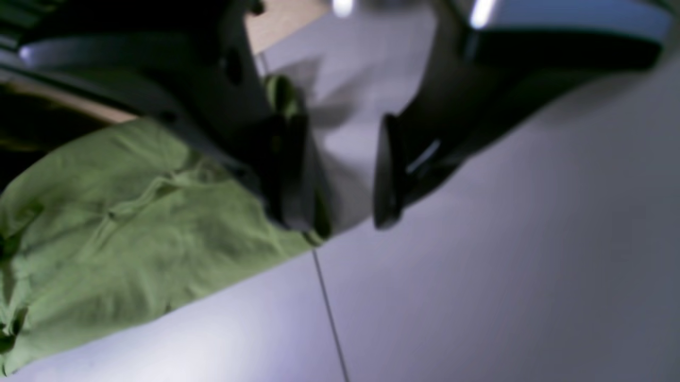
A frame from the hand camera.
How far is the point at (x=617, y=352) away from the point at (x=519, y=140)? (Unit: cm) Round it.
11
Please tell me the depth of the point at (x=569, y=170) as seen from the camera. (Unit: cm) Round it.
15
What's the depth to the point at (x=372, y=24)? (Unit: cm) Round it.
20
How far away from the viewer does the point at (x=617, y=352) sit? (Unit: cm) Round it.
13
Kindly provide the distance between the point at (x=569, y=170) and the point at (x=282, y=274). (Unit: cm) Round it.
19
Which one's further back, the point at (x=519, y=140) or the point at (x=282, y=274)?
point at (x=282, y=274)
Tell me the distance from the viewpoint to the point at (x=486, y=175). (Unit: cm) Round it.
16
